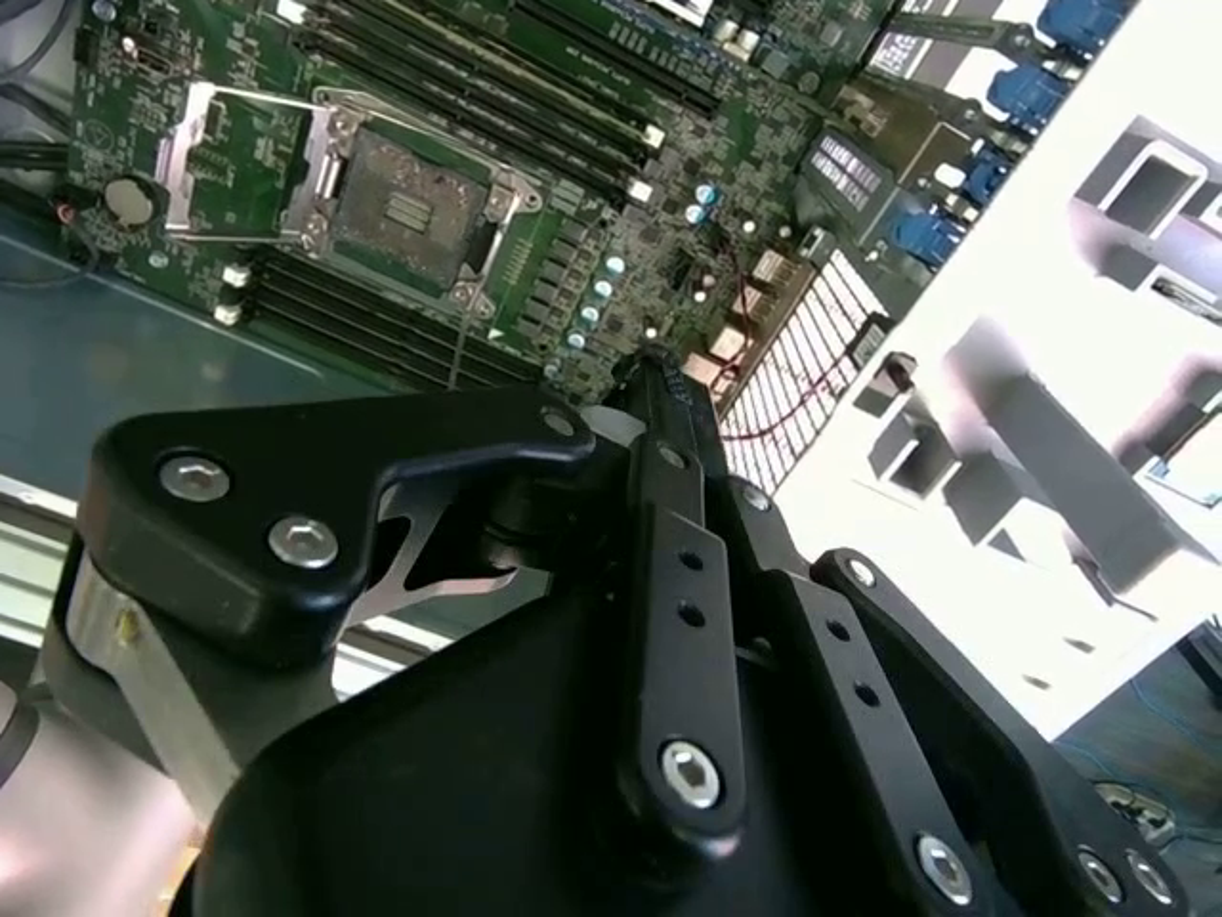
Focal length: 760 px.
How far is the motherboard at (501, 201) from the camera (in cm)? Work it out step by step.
Physical size ~ 31.6 cm
Opposite edges: (83, 201), (793, 201)
Apparent size = 793 - 83 = 710 px
Depth = focal length * physical size / apparent size = 760 * 31.6 / 710 = 33.8 cm
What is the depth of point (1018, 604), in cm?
47.0
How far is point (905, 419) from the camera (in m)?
0.38
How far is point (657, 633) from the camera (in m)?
0.08
